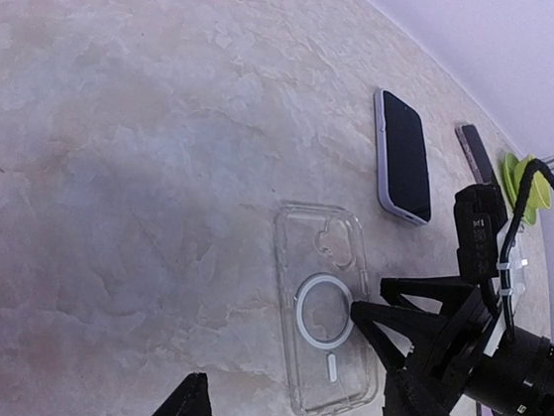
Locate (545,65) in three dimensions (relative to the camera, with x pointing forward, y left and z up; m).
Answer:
(0.488, -0.506, 0.277)

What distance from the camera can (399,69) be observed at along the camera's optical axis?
43.5 cm

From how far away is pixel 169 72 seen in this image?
238 millimetres

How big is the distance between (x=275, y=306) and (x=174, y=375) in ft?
0.266

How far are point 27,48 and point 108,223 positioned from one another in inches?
5.51

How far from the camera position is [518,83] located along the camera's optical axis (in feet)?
1.808

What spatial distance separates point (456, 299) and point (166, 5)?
32.9cm

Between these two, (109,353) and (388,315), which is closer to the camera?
(109,353)

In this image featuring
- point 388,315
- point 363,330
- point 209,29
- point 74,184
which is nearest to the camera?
point 74,184

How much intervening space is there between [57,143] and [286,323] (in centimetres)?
18.7

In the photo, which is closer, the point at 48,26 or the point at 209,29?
the point at 48,26

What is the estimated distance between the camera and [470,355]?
0.160 metres

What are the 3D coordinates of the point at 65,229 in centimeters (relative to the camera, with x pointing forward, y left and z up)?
(17.0, 11.7, -1.1)

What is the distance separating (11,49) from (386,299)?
33.2cm

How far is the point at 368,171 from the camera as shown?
324mm

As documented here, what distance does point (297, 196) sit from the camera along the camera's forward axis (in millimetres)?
266

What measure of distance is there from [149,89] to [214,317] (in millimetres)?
158

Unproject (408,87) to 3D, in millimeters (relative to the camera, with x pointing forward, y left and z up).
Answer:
(432, -177, 163)

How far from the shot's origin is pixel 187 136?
0.757ft

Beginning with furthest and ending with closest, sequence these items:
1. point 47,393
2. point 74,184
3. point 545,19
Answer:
point 545,19
point 74,184
point 47,393

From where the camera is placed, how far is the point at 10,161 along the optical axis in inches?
6.33

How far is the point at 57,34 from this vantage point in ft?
0.639

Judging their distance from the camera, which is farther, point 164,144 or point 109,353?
point 164,144
